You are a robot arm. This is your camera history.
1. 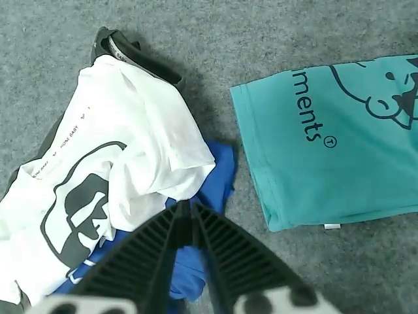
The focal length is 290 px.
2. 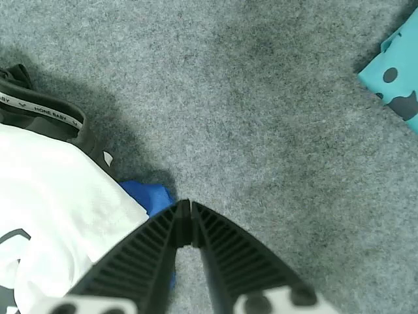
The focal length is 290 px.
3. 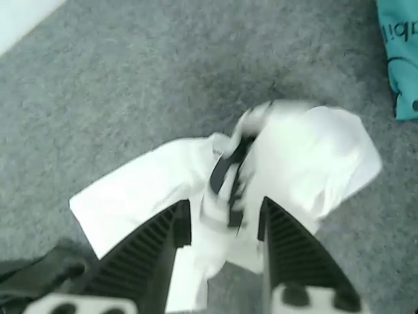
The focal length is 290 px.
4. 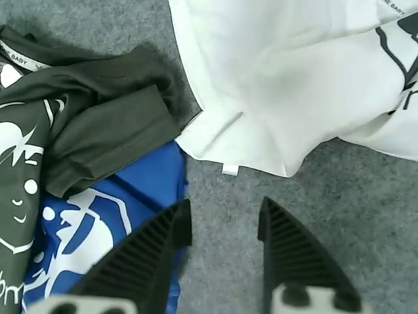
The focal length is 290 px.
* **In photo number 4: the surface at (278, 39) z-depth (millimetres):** 238
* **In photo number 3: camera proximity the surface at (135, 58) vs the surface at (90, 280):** surface at (90, 280)
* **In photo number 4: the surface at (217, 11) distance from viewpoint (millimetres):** 241
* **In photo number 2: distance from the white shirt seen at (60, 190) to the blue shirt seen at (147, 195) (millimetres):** 68
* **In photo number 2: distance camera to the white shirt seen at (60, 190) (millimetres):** 181
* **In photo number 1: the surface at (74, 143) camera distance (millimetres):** 277
